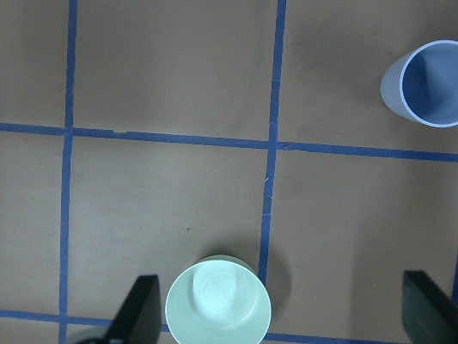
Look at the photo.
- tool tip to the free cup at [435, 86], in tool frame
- 19.3 centimetres right / 8.3 centimetres up / 29.4 centimetres forward
